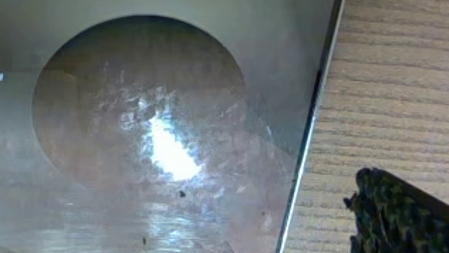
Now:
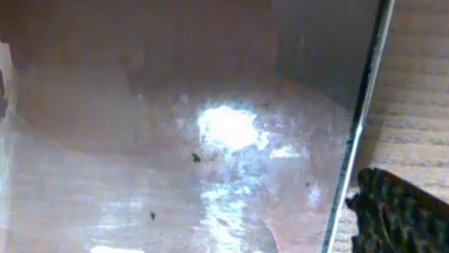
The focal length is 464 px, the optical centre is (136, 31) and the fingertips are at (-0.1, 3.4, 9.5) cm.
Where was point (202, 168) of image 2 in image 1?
[185, 201]
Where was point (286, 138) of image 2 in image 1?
[249, 178]
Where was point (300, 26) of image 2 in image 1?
[262, 96]
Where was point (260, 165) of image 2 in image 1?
[229, 199]
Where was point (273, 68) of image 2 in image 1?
[242, 126]
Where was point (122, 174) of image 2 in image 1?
[123, 207]
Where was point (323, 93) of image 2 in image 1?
[277, 145]
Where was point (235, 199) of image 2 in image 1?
[209, 226]
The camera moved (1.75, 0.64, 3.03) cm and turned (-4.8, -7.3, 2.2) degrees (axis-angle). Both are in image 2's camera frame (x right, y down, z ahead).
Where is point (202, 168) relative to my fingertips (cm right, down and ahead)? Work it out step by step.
Same point in image 1: (185, 201)
Lens distortion: small
With the camera's turn undone = (185, 201) rotated by (4.8, 7.3, -2.2) degrees = (250, 158)
Disparity in x = 250 − 202 = 48 px
Pixels from centre = 250 − 136 = 114 px
Depth = (focal length × move right − pixels from centre × move ahead) ÷ disparity = (464 × 1.75 − 114 × 3.03) ÷ 48 = (812 − 345.42) ÷ 48 = 466.58 ÷ 48 = 9.7 cm
Right of the camera = (x − centre x) × depth ÷ focal length = (202 − 136) × 9.7 ÷ 464 = 1.4 cm
Down from the camera = (y − centre y) × depth ÷ focal length = (168 − 31) × 9.7 ÷ 464 = 2.9 cm
From the fingertips = (right, down, depth) − fingertips = (1.4, 2.9, 9.7) − (-0.1, 3.4, 9.5) = (1.5, -0.5, 0.2) cm
Is that point where the fingertips would close? yes
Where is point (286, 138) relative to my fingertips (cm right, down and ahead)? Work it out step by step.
Same point in image 1: (249, 178)
Lens distortion: small
With the camera's turn undone = (249, 178) rotated by (4.8, 7.3, -2.2) degrees = (316, 136)
Disparity in x = 316 − 286 = 30 px
Pixels from centre = 316 − 136 = 180 px
Depth = (focal length × move right − pixels from centre × move ahead) ÷ disparity = (464 × 1.75 − 180 × 3.03) ÷ 30 = (812 − 545.4) ÷ 30 = 266.6 ÷ 30 = 8.9 cm
Right of the camera = (x − centre x) × depth ÷ focal length = (286 − 136) × 8.9 ÷ 464 = 2.9 cm
Down from the camera = (y − centre y) × depth ÷ focal length = (138 − 31) × 8.9 ÷ 464 = 2.1 cm
From the fingertips = (right, down, depth) − fingertips = (2.9, 2.1, 8.9) − (-0.1, 3.4, 9.5) = (3.0, -1.3, -0.6) cm
Is that point where the fingertips would close? maybe
